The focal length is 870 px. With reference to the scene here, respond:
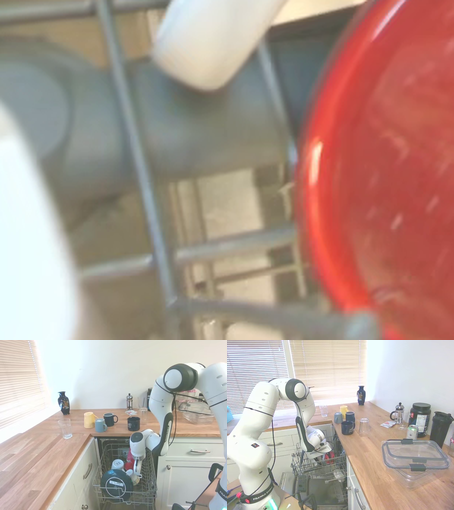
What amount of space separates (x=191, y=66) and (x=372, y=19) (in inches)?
1.48

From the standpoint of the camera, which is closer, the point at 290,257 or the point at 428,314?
the point at 428,314

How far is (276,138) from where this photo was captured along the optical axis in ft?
0.631

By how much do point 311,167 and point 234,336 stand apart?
0.372 meters

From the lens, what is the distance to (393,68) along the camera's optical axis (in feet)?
0.487

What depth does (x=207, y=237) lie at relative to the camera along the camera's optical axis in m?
0.504

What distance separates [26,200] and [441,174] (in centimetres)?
7.2

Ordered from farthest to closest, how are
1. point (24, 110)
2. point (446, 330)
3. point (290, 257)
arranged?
point (290, 257)
point (24, 110)
point (446, 330)

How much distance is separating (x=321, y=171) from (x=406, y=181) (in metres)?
0.021

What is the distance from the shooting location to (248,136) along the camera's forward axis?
191 millimetres

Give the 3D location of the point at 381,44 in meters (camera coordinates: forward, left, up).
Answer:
(0.150, -0.026, 0.022)

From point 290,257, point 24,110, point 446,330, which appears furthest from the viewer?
point 290,257

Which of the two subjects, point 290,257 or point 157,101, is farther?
point 290,257

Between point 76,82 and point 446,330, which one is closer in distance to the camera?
point 446,330

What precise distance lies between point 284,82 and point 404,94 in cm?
5.5

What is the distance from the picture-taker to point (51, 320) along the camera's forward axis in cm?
7.5

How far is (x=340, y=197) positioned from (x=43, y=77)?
70 mm

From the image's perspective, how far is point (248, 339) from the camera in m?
0.519

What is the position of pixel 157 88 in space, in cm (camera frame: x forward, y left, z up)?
(18.8, 1.5, 1.7)

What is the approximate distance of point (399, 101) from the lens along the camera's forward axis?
14.4 cm

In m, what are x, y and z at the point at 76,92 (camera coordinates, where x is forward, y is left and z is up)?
(0.187, 0.031, 0.016)

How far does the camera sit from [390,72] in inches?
5.86

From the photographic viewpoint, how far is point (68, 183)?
0.184 meters
